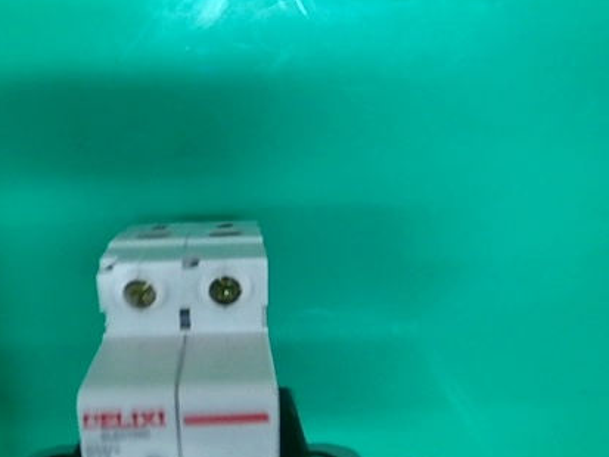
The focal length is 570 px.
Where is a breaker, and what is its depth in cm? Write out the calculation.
Pixel: (179, 392)
Endpoints: (80, 392), (277, 392)
Size in the image = 277 - 80 = 197 px
Actual size ≈ 3.7 cm
Depth = focal length · actual size / size in the image = 570 · 3.7 / 197 = 10.7 cm
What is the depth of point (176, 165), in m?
0.163
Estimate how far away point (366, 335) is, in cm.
18.0
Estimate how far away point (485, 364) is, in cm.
18.4
